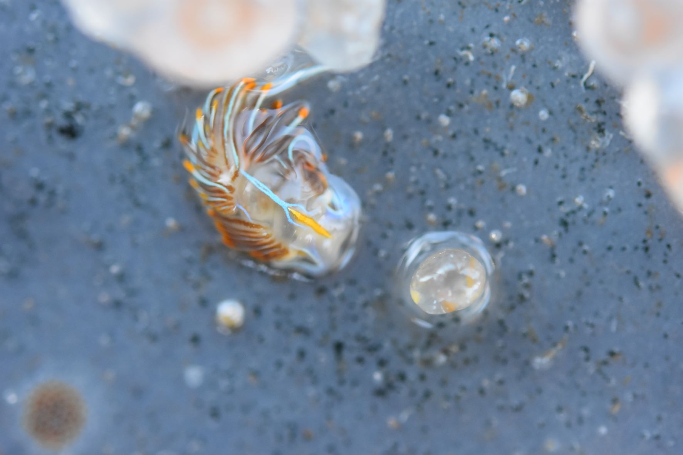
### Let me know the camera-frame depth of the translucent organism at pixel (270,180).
Approximately 56 mm

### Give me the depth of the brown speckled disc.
Approximately 52 mm

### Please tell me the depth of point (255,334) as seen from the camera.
Approximately 54 mm

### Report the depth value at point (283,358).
Approximately 54 mm

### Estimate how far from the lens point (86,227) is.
Approximately 53 mm

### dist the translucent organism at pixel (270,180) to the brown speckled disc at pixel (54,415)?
Approximately 22 mm

